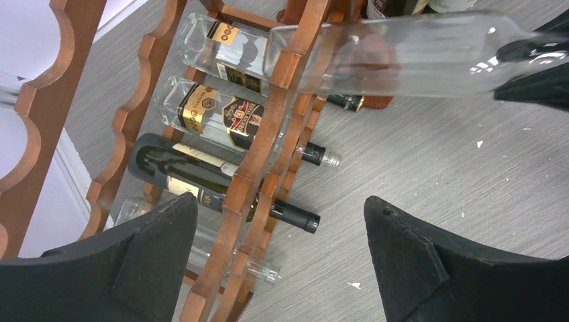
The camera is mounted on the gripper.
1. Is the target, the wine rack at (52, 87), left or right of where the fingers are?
left
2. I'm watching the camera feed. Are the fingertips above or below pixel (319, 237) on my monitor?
above
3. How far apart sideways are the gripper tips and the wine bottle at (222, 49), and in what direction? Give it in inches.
left 3.3 in
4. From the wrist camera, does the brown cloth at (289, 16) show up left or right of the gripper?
right
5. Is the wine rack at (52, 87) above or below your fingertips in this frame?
above
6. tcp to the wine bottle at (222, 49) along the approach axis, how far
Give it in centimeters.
30.3 cm
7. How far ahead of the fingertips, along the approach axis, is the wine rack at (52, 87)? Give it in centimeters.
13.3 cm
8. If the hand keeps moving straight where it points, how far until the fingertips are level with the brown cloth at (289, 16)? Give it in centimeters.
38.2 cm
